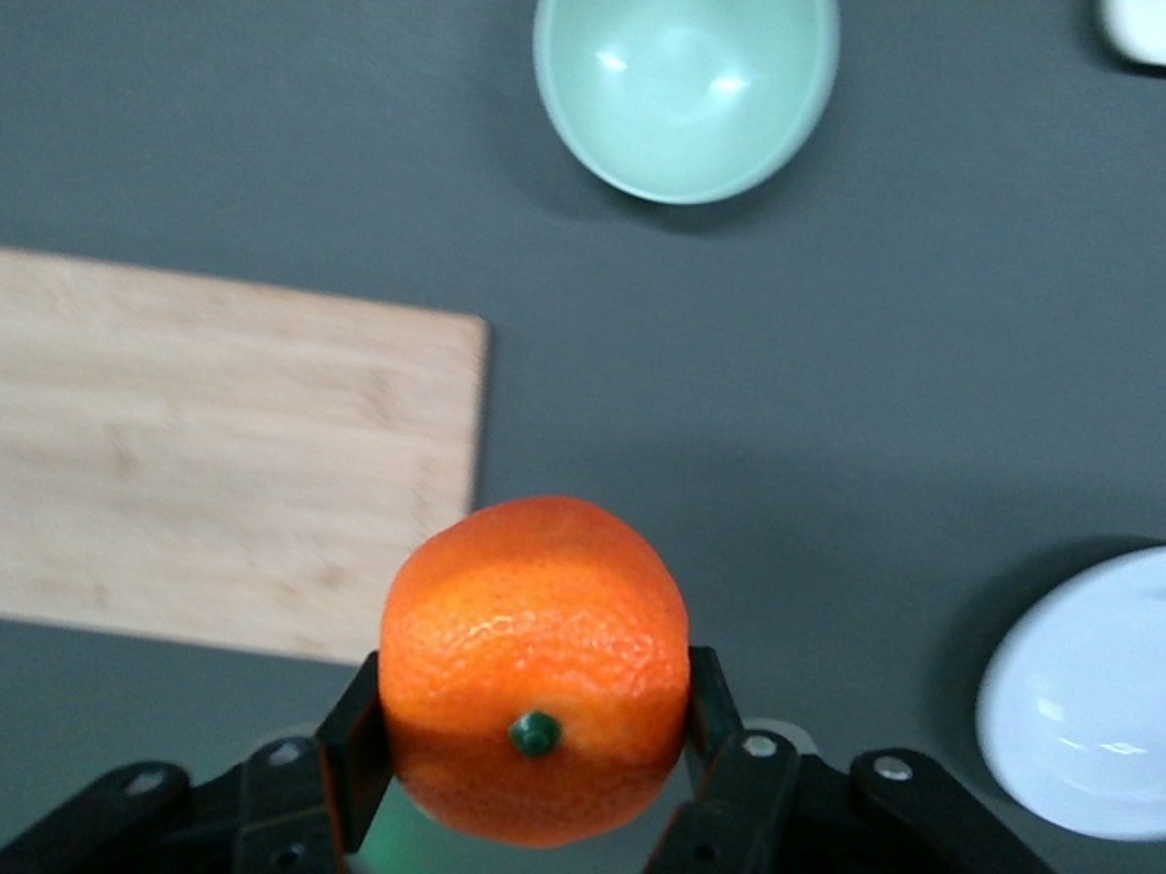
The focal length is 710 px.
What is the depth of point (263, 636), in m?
0.465
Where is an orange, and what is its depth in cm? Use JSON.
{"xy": [536, 619], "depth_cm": 12.4}
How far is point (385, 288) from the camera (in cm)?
40.7
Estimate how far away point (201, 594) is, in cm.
45.6
